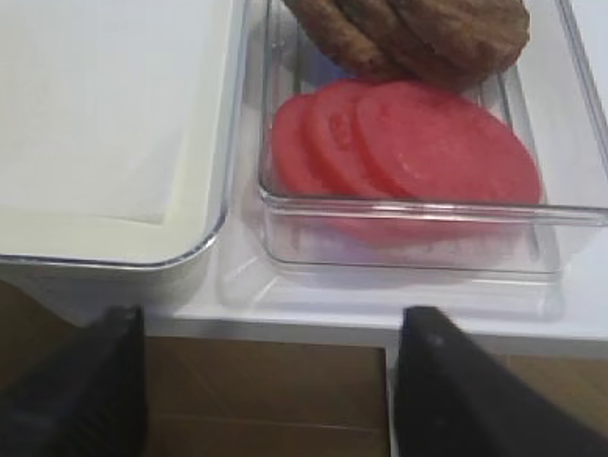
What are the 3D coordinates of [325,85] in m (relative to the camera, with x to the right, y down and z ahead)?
(0.010, -0.068, 0.358)

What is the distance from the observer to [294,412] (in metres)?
1.102

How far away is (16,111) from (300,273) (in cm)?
15.3

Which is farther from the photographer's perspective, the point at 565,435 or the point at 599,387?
the point at 599,387

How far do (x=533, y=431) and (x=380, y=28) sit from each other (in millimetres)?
259

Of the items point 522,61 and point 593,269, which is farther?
point 522,61

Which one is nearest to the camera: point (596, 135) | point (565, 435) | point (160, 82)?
point (565, 435)

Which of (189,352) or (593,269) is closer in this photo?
(593,269)

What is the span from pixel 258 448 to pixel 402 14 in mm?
866

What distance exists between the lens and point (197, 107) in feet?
1.149

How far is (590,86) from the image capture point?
31.7cm

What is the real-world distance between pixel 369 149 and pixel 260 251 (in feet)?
0.198

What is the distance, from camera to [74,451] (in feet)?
0.279

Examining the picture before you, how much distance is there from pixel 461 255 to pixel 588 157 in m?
0.069

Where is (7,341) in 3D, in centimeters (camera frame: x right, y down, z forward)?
(-44.5, 17.0, 113.9)

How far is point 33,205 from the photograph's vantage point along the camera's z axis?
0.316 m

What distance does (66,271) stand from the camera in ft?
0.906

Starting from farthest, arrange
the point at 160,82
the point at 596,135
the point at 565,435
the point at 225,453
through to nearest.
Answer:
the point at 225,453 → the point at 160,82 → the point at 596,135 → the point at 565,435

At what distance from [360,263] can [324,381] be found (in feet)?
2.759

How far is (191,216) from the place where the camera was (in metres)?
0.312

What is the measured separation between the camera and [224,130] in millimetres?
323

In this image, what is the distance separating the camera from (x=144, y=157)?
332 millimetres

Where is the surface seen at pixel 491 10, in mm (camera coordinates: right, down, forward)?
(79, -92, 323)
